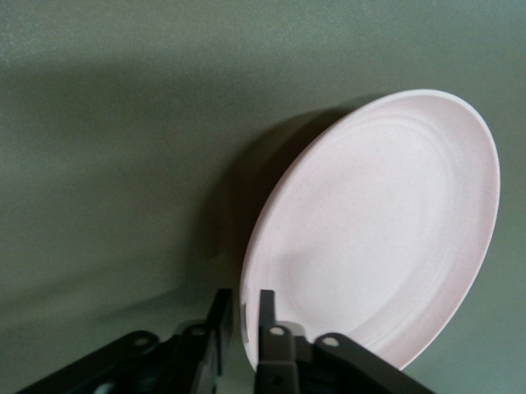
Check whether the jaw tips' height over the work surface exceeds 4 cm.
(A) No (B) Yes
A
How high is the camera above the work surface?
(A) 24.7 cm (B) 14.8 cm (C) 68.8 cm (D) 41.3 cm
B
